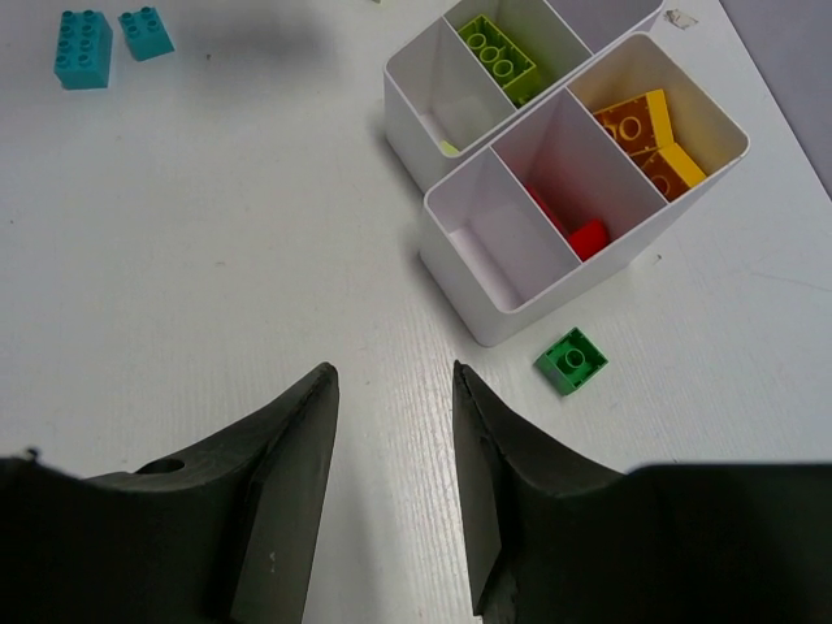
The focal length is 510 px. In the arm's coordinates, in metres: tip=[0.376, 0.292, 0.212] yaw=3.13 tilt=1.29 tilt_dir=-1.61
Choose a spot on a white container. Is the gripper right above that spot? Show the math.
White container: pixel (492, 250)
Spot straight below the gripper: (380, 461)
Error right in the image ≈ 0.075 m
Error up in the image ≈ 0.147 m
Image right, in the arm's axes = (cos(yaw), sin(yaw)) = (cos(3.13), sin(3.13)) = (-1.000, 0.012)
Image up, in the arm's axes = (-sin(yaw), cos(yaw)) = (-0.012, -1.000)
Move = error right · image right + error up · image up = 0.075 · (-1.000, 0.012) + 0.147 · (-0.012, -1.000) = (-0.077, -0.146) m
Goal = tip + move = (0.376, 0.292) + (-0.077, -0.146) = (0.299, 0.146) m
Distance to move = √((-0.077)² + (-0.146)²) = 0.165 m
Lined up (within 0.02 m)? 0.165 ≥ 0.02, so no
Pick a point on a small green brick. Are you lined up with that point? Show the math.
Small green brick: pixel (570, 363)
Spot straight below the gripper: (380, 461)
Error right in the image ≈ 0.122 m
Error up in the image ≈ 0.061 m
Image right, in the arm's axes = (cos(yaw), sin(yaw)) = (cos(3.13), sin(3.13)) = (-1.000, 0.012)
Image up, in the arm's axes = (-sin(yaw), cos(yaw)) = (-0.012, -1.000)
Move = error right · image right + error up · image up = 0.122 · (-1.000, 0.012) + 0.061 · (-0.012, -1.000) = (-0.123, -0.060) m
Goal = tip + move = (0.376, 0.292) + (-0.123, -0.060) = (0.253, 0.232) m
Distance to move = √((-0.123)² + (-0.060)²) = 0.137 m
Lined up (within 0.02 m)? 0.137 ≥ 0.02, so no
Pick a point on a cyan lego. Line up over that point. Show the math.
Cyan lego: pixel (146, 35)
Spot straight below the gripper: (380, 461)
Error right in the image ≈ -0.205 m
Error up in the image ≈ 0.334 m
Image right, in the arm's axes = (cos(yaw), sin(yaw)) = (cos(3.13), sin(3.13)) = (-1.000, 0.012)
Image up, in the arm's axes = (-sin(yaw), cos(yaw)) = (-0.012, -1.000)
Move = error right · image right + error up · image up = -0.205 · (-1.000, 0.012) + 0.334 · (-0.012, -1.000) = (0.201, -0.336) m
Goal = tip + move = (0.376, 0.292) + (0.201, -0.336) = (0.577, -0.044) m
Distance to move = √(0.201² + (-0.336)²) = 0.392 m
Lined up already (within 0.02 m)? 0.392 ≥ 0.02, so no
